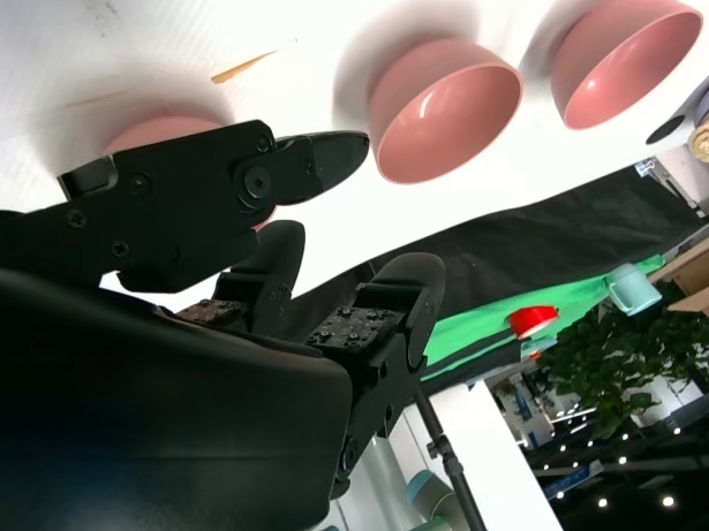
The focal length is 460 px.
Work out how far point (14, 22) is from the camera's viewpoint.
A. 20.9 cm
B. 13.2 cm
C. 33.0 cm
A.
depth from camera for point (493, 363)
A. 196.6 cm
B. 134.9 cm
B.
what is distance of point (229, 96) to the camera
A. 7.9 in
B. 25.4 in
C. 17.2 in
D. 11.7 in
D.
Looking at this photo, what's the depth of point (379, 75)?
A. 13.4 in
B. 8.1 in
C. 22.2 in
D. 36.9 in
A.
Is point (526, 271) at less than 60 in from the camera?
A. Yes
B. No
A.
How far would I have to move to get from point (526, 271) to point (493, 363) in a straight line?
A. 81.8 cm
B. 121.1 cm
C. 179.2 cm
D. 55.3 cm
D.
